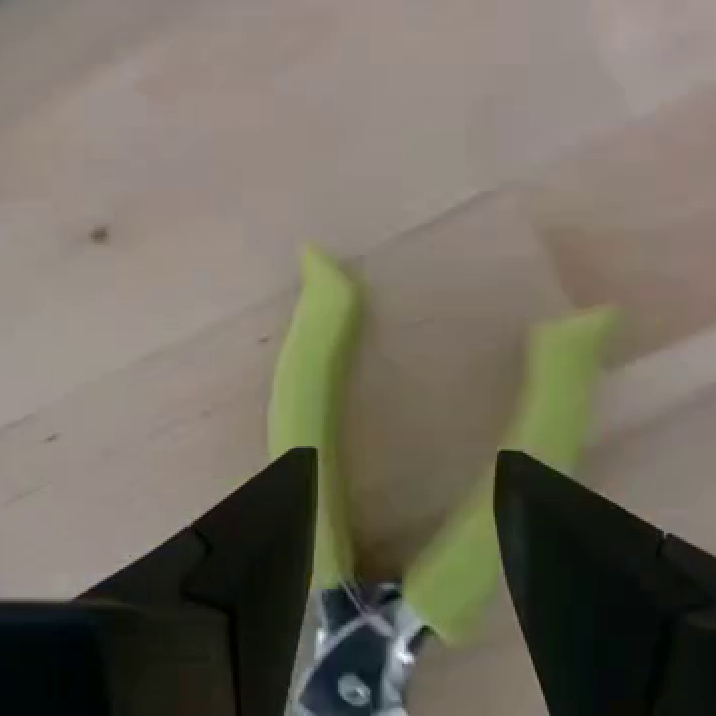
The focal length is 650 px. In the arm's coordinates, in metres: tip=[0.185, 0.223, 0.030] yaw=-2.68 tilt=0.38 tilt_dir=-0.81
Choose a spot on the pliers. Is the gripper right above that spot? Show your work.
Pliers: pixel (321, 406)
Where the gripper would land: (408, 450)
Error right in the image ≈ -0.018 m
Error up in the image ≈ 0.010 m
Image right, in the arm's axes = (cos(yaw), sin(yaw)) = (cos(-2.68), sin(-2.68)) = (-0.895, -0.445)
Image up, in the arm's axes = (-sin(yaw), cos(yaw)) = (0.445, -0.895)
Move = error right * image right + error up * image up = -0.018 * (-0.895, -0.445) + 0.010 * (0.445, -0.895) = (0.021, -0.001) m
Goal = tip + move = (0.185, 0.223) + (0.021, -0.001) = (0.206, 0.222) m
Distance to move = sqrt(0.021^2 + (-0.001)^2) = 0.021 m
Lined up (within 0.02 m)? 0.021 >= 0.02, so no
